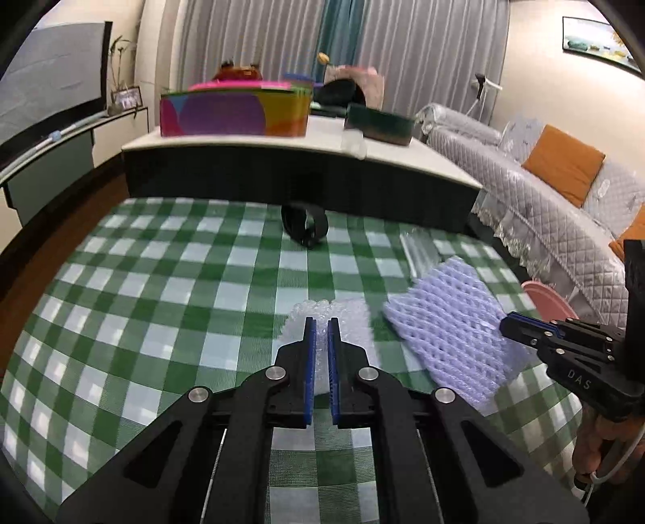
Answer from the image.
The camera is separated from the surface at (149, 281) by 21.7 cm.
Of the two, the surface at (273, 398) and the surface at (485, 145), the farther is the surface at (485, 145).
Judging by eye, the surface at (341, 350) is 8.7 cm from the camera.
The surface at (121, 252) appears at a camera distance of 23.9 cm.
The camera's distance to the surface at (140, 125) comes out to 113.3 cm.
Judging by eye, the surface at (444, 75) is 156.0 cm from the camera.
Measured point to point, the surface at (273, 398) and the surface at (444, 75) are 254.3 cm apart.
